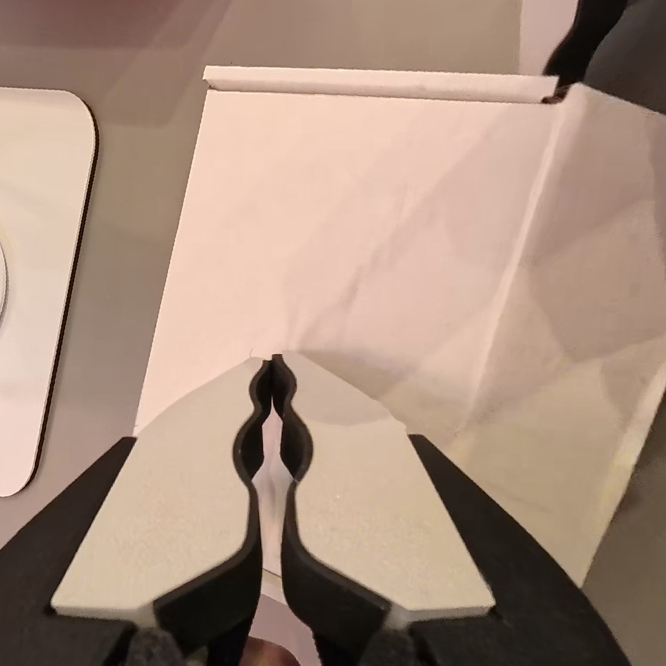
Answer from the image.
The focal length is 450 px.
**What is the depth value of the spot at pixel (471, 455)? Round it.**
5 in

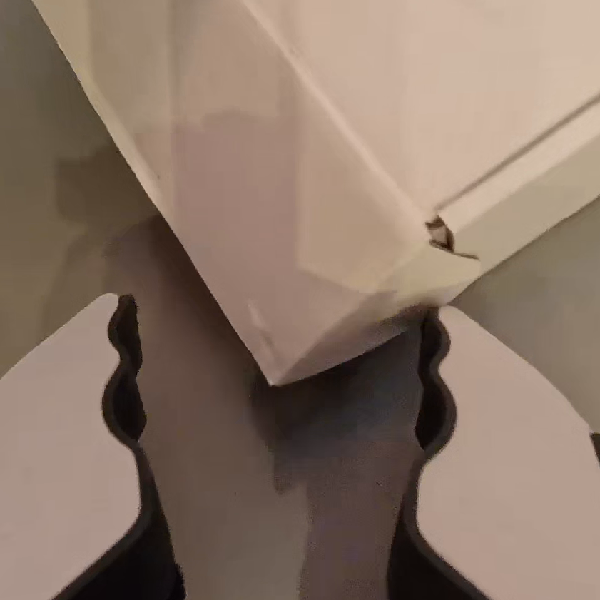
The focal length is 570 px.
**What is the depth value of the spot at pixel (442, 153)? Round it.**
4 in

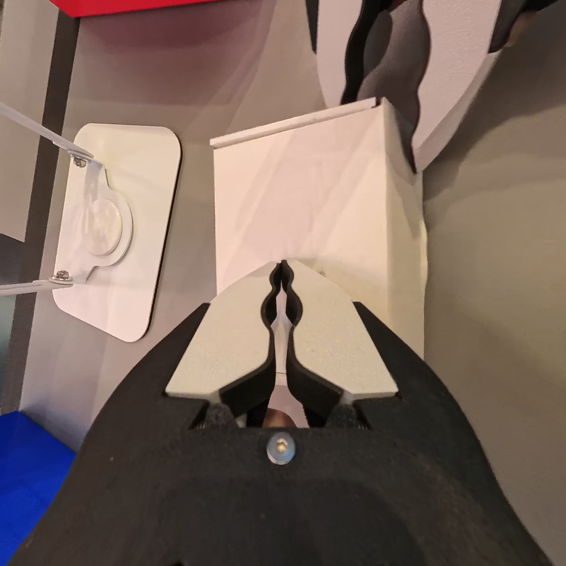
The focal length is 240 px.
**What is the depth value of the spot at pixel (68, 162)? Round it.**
12 in

